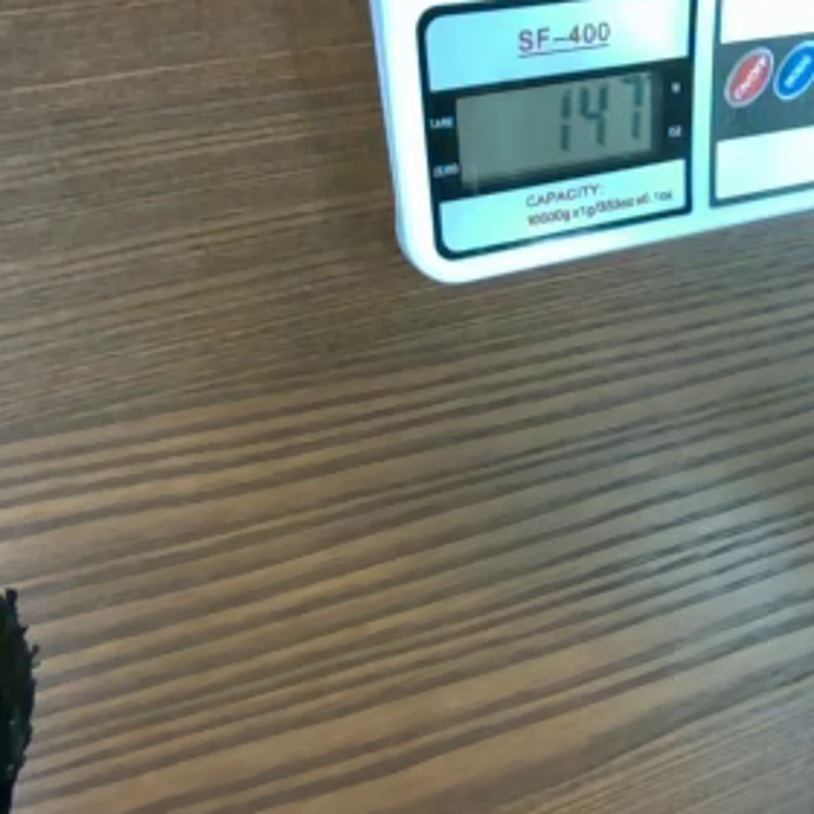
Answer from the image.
Seen through the back of a slide of this image, which side holds the display, left or right?
left
If I push the display from its left side, will it move toward the centre or away from the centre of the photo?
away from the centre
Suppose the scale at x=658, y=15 gets bumped leftward in the photo. Does that move it toward the centre?
yes
